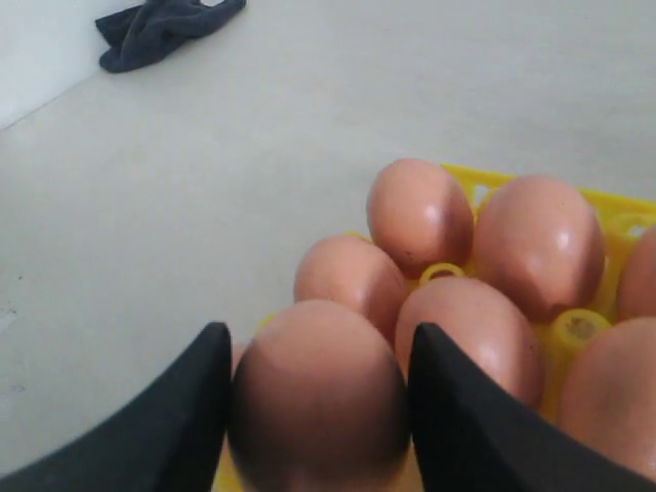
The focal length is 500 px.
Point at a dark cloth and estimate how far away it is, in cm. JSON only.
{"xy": [141, 35], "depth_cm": 61.6}
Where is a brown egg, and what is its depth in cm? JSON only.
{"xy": [420, 217], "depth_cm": 18.9}
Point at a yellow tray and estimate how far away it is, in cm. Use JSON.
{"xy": [625, 217], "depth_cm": 18.4}
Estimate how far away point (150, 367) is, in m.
0.269
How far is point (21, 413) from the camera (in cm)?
27.4
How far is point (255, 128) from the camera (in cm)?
43.2
